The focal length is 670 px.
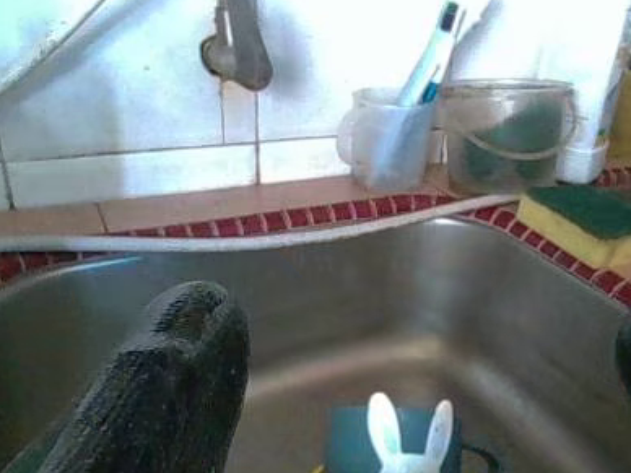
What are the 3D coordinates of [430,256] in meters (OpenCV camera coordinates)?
(0.099, 0.017, 0.557)

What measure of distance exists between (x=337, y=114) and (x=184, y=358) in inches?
20.66

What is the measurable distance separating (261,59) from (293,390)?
0.862 ft

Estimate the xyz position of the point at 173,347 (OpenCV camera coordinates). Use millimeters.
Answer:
(-17, 13, 80)

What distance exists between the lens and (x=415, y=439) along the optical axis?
35.4 centimetres

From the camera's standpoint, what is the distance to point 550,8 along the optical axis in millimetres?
589

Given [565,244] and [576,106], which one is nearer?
[565,244]

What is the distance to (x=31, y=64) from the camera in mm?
464

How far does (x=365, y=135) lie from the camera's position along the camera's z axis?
55.6 centimetres

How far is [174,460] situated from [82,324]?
1.360 ft

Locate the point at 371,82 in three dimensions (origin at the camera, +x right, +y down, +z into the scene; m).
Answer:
(0.051, -0.137, 0.590)

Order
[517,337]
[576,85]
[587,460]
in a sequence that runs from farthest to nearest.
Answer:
[576,85] > [517,337] > [587,460]

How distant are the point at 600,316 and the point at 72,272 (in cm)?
36.3

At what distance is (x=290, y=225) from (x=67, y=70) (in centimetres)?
18.9

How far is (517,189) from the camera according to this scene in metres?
0.539

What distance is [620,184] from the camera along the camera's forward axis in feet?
2.154

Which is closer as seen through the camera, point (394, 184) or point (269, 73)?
point (269, 73)

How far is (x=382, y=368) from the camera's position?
57.5 centimetres

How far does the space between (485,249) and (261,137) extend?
21.1 cm

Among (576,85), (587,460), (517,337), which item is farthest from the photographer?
(576,85)

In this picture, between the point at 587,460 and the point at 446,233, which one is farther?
the point at 446,233

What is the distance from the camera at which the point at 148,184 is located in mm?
542

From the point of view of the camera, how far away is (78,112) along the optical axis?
50.2 centimetres
